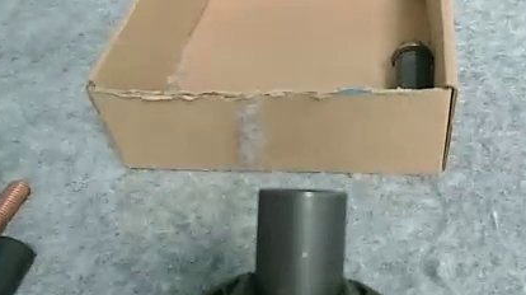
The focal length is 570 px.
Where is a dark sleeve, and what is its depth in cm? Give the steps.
Location: (301, 247)
Endpoints: (255, 277), (341, 282)
Size in the image = √((341 - 255)² + (282 - 277)²) = 86 px
Actual size ≈ 1.7 cm
Depth = focal length · actual size / size in the image = 570 · 1.7 / 86 = 11.3 cm
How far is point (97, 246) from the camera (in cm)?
24.6
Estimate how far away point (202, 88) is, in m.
0.310
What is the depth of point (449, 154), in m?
0.267
